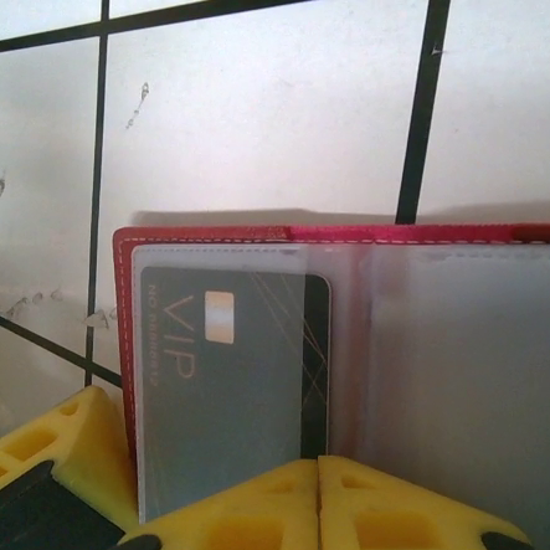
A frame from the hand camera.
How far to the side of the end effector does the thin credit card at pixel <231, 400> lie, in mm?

left by 18 mm

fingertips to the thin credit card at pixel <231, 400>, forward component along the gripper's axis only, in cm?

1.6 cm

